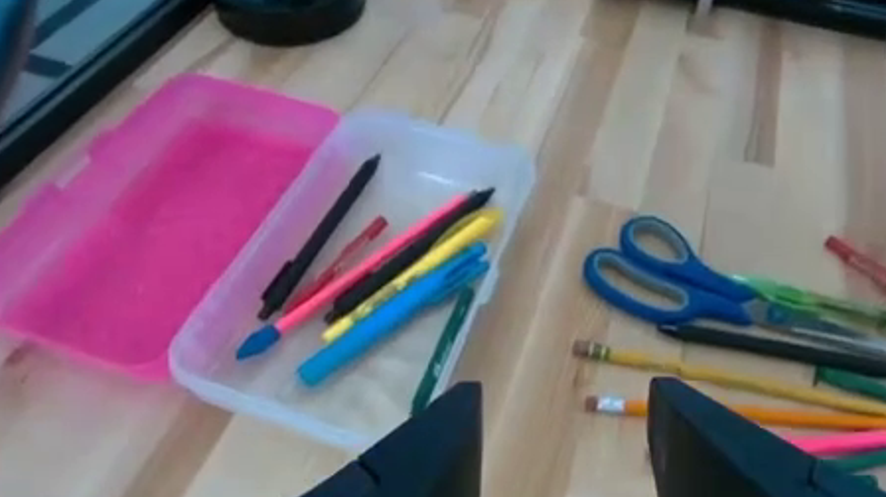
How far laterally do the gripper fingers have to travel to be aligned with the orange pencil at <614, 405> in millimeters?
Right 44 millimetres

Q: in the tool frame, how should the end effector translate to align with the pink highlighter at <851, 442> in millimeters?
Right 169 millimetres; down 130 millimetres

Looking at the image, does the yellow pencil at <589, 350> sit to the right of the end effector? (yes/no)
Yes

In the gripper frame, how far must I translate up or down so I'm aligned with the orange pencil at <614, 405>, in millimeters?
Down 115 millimetres

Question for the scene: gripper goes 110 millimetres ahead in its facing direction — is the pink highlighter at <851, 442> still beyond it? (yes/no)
Yes

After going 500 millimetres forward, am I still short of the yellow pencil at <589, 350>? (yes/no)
No

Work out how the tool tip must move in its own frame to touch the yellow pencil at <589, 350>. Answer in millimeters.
Right 33 millimetres; down 95 millimetres; forward 236 millimetres

